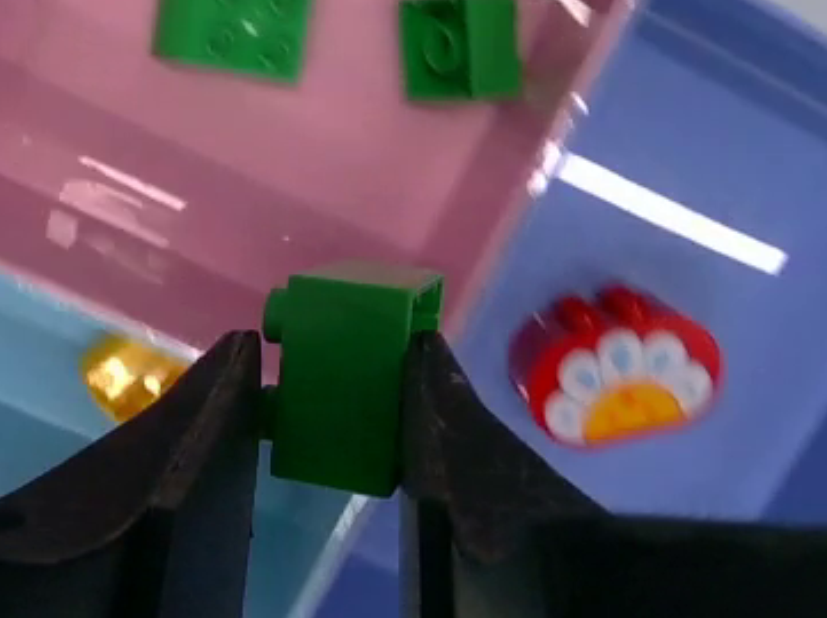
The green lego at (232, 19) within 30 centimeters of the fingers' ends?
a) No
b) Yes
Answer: b
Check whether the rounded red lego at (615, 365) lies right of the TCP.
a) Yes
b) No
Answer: a
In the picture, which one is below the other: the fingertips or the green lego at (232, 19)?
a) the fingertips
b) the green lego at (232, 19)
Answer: a
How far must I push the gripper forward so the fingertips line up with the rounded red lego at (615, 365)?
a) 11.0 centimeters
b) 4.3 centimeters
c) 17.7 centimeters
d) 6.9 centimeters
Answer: d
